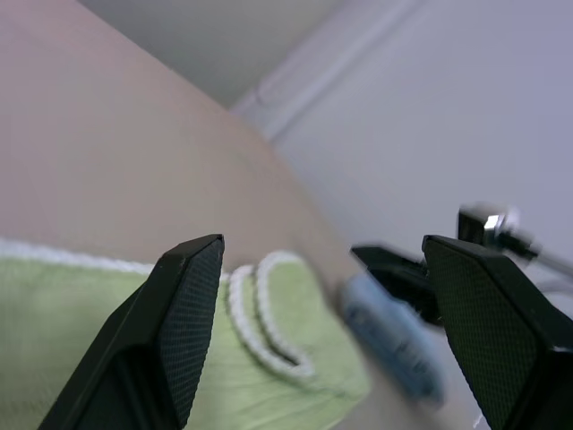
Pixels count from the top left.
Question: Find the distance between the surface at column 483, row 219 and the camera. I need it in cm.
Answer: 28.0 centimetres

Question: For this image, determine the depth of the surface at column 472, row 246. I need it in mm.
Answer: 85 millimetres

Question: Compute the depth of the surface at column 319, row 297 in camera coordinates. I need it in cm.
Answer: 32.0 centimetres

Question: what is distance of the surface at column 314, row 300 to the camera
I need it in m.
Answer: 0.311 metres

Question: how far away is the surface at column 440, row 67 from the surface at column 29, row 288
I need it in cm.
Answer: 88.1 centimetres

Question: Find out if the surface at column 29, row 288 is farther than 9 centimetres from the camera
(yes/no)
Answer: yes

